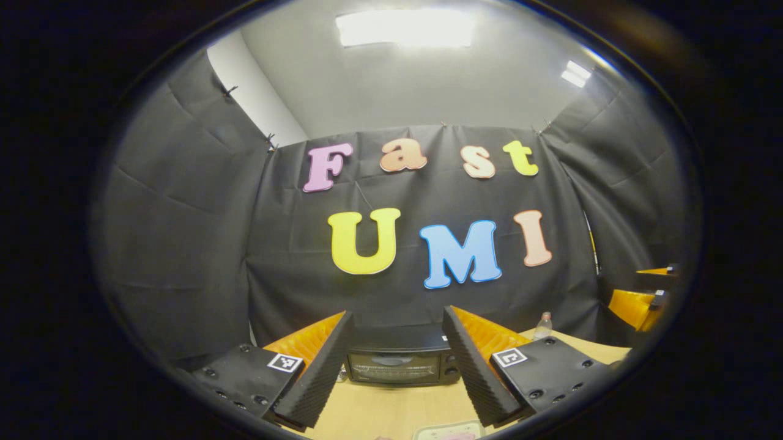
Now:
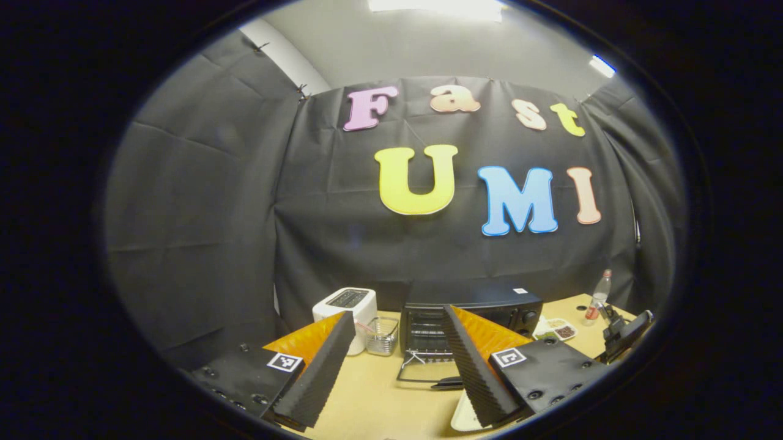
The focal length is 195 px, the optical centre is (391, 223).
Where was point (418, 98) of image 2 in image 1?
[370, 156]
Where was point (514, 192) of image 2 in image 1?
[455, 248]
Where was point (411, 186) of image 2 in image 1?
[359, 249]
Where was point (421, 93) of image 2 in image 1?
[374, 149]
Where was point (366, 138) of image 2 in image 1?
[322, 200]
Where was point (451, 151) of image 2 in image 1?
[394, 215]
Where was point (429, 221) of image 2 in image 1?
[376, 278]
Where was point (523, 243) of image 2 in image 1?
[466, 291]
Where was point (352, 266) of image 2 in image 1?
[312, 314]
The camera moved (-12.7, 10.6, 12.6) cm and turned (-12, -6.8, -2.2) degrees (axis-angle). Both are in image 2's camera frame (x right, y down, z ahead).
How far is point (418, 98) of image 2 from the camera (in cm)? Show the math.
Same point in image 1: (370, 156)
Lens distortion: too large to triangulate
Depth ≈ 86.1 cm
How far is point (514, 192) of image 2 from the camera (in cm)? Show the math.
Same point in image 1: (455, 248)
Lens distortion: too large to triangulate
Depth ≈ 69.2 cm
